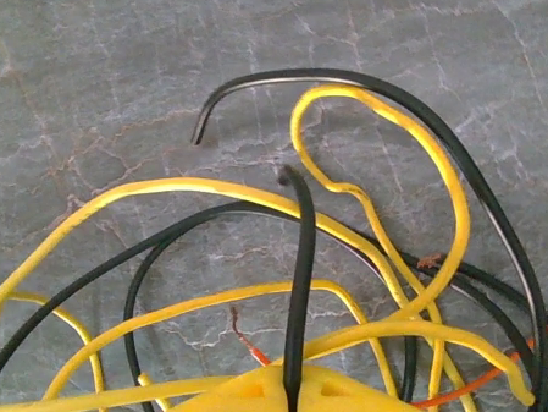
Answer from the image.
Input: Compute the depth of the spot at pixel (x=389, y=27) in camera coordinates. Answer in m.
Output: 0.143 meters
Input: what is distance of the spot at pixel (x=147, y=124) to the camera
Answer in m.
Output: 0.177 meters
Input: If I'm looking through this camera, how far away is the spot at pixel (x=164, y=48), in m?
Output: 0.174 meters
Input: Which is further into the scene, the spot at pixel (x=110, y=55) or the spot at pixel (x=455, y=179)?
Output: The spot at pixel (x=110, y=55)
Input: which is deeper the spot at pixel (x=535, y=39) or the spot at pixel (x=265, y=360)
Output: The spot at pixel (x=265, y=360)
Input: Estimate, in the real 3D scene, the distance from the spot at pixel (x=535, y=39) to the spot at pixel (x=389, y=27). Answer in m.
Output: 0.041 meters
